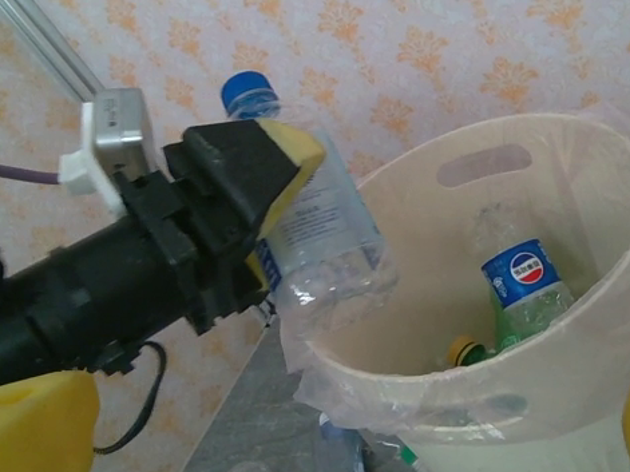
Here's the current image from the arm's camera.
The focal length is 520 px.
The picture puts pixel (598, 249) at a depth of 45 cm.
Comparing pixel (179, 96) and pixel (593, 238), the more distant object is pixel (179, 96).
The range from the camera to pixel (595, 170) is 39 cm.
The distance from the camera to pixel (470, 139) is 45 cm.
